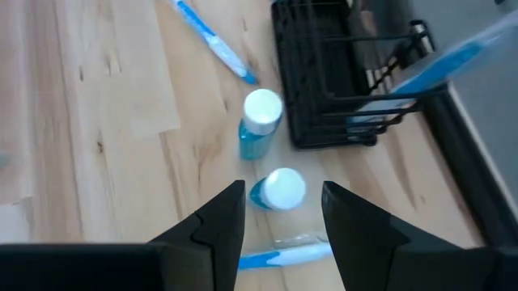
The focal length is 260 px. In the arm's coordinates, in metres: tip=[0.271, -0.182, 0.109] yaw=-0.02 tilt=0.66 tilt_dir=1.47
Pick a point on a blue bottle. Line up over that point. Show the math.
Blue bottle: at (260, 122)
Where the gripper would land: (275, 198)
Error right in the picture ≈ -0.008 m
Error up in the picture ≈ 0.043 m
Picture right, in the arm's axes = (cos(yaw), sin(yaw)) = (cos(-0.02), sin(-0.02)) = (1.000, -0.020)
Picture up, in the arm's axes = (-sin(yaw), cos(yaw)) = (0.020, 1.000)
Move = error right × picture right + error up × picture up = -0.008 × (1.000, -0.020) + 0.043 × (0.020, 1.000) = (-0.007, 0.043) m
Goal = tip + move = (0.271, -0.182) + (-0.007, 0.043) = (0.264, -0.139) m
Distance to move = √((-0.007)² + 0.043²) = 0.044 m
Lined up to begin with (within 0.02 m)? 0.044 ≥ 0.02, so no
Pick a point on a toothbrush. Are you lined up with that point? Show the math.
Toothbrush: at (222, 49)
Where the gripper would land: (275, 198)
Error right in the picture ≈ -0.040 m
Error up in the picture ≈ 0.149 m
Picture right, in the arm's axes = (cos(yaw), sin(yaw)) = (cos(-0.02), sin(-0.02)) = (1.000, -0.020)
Picture up, in the arm's axes = (-sin(yaw), cos(yaw)) = (0.020, 1.000)
Move = error right × picture right + error up × picture up = -0.040 × (1.000, -0.020) + 0.149 × (0.020, 1.000) = (-0.037, 0.150) m
Goal = tip + move = (0.271, -0.182) + (-0.037, 0.150) = (0.234, -0.032) m
Distance to move = √((-0.037)² + 0.150²) = 0.154 m
Lined up (within 0.02 m)? 0.154 ≥ 0.02, so no
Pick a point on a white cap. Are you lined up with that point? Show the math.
White cap: at (263, 103)
Where the gripper would land: (275, 198)
Error right in the picture ≈ -0.006 m
Error up in the picture ≈ 0.054 m
Picture right, in the arm's axes = (cos(yaw), sin(yaw)) = (cos(-0.02), sin(-0.02)) = (1.000, -0.020)
Picture up, in the arm's axes = (-sin(yaw), cos(yaw)) = (0.020, 1.000)
Move = error right × picture right + error up × picture up = -0.006 × (1.000, -0.020) + 0.054 × (0.020, 1.000) = (-0.005, 0.054) m
Goal = tip + move = (0.271, -0.182) + (-0.005, 0.054) = (0.266, -0.128) m
Distance to move = √((-0.005)² + 0.054²) = 0.054 m
Lined up (within 0.02 m)? 0.054 ≥ 0.02, so no
